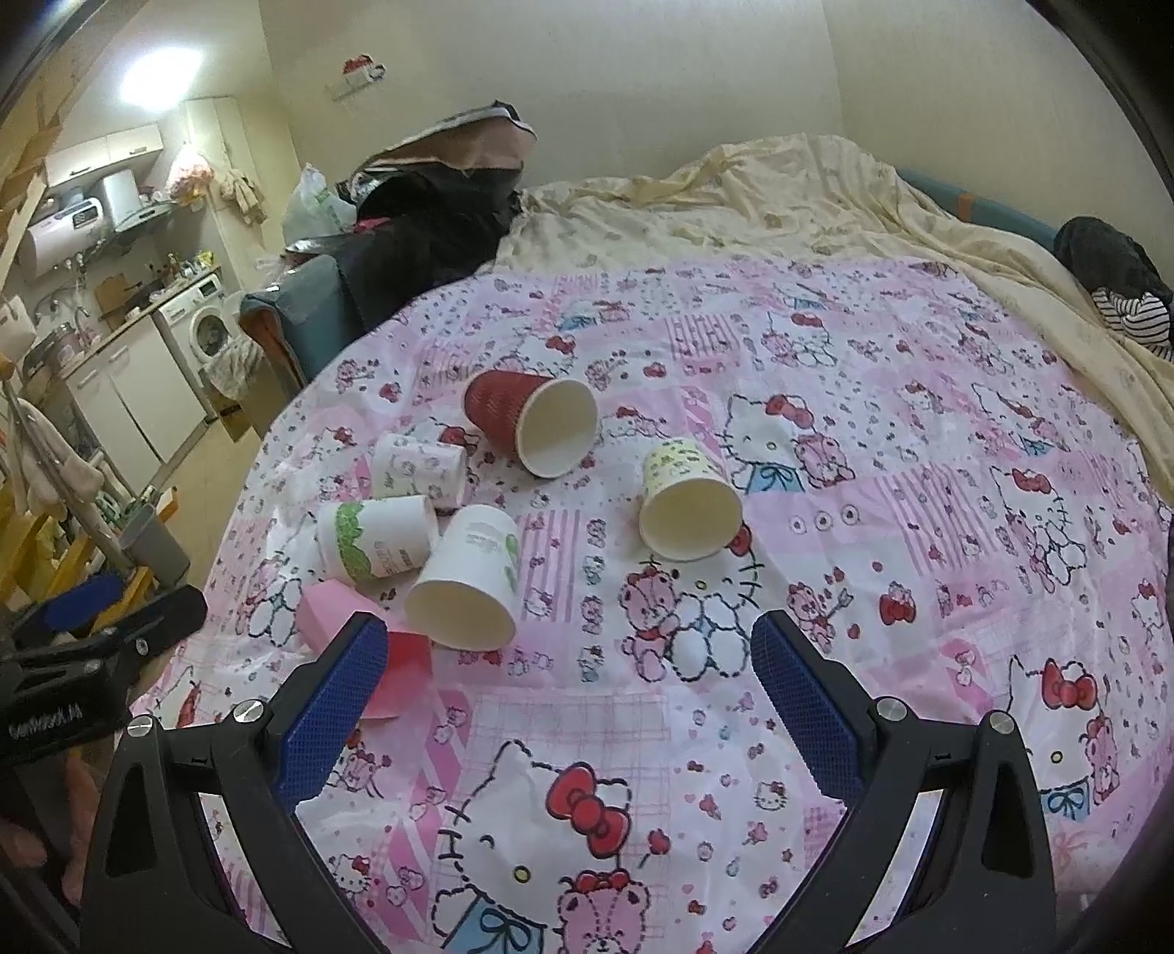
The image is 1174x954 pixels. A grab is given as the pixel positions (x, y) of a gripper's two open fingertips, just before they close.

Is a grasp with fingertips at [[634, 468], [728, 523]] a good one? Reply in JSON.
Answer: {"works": false, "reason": "slips"}

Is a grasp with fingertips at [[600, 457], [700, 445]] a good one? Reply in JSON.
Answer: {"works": false, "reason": "misses"}

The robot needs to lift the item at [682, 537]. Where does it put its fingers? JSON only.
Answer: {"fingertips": [[623, 500], [739, 487]]}

